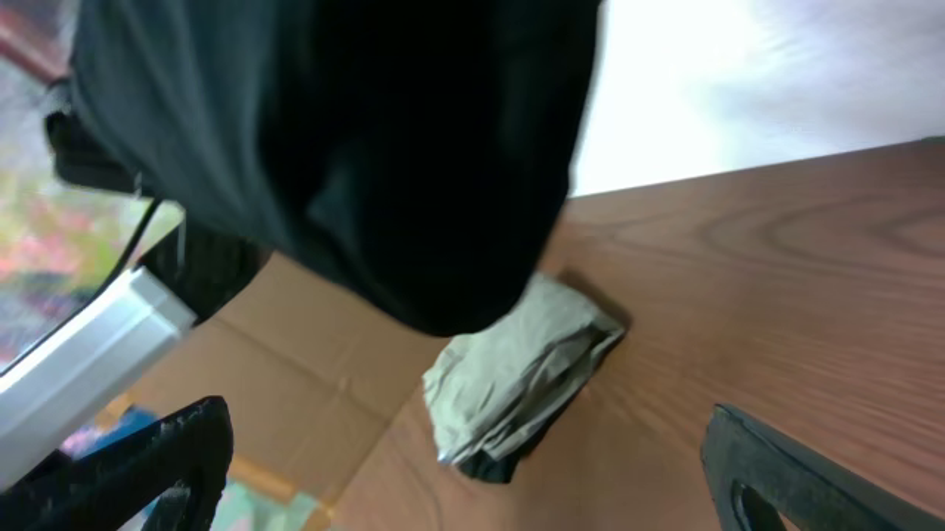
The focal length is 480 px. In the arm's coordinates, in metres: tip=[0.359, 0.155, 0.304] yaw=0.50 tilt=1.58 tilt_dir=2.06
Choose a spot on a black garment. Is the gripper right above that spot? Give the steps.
Black garment: pixel (349, 127)
Going straight down, the gripper lands: below the image
Gap right in the image ≈ 0.028 m
Gap up in the image ≈ 0.028 m
Image right, in the arm's axes = (cos(yaw), sin(yaw)) = (cos(0.50), sin(0.50)) = (0.878, 0.479)
Image up, in the arm's axes = (-sin(yaw), cos(yaw)) = (-0.479, 0.878)
Move = gap right × image right + gap up × image up = 0.028 × (0.878, 0.479) + 0.028 × (-0.479, 0.878) = (0.011, 0.038) m
Target = tip + move = (0.359, 0.155) + (0.011, 0.038) = (0.370, 0.193) m
Length of the move = √(0.011² + 0.038²) = 0.040 m
Lined up (within 0.02 m)? 0.040 ≥ 0.02, so no
